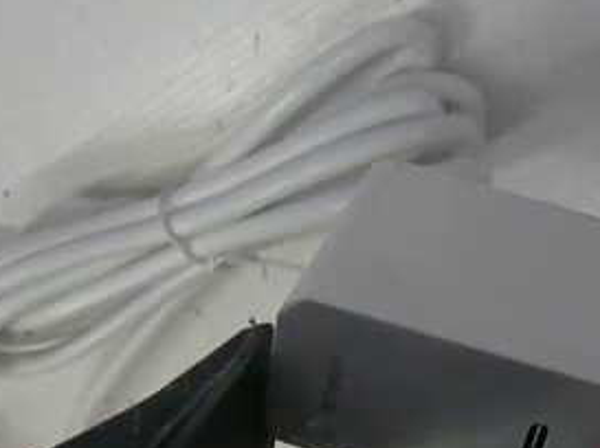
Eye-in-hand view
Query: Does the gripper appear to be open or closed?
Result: Unclear; only one finger is visible.
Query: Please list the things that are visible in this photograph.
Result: A bundled white cable, a white block-shaped adapter, a dark pointed gripper finger and a pale surface.
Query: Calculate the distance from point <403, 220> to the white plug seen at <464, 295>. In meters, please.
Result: My estimate is 0.02 metres.
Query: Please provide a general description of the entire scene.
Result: A white cable, looped and bound with a thin tie, lies on a pale surface. In the lower right, a white block-shaped adapter with rounded edges and small lettering is seen close to the camera. A dark, pointed gripper finger reaches up to the adapter from the bottom edge.
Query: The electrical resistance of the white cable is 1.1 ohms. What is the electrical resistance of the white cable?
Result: 1.1 ohms
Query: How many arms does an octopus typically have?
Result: An octopus typically has eight arms.
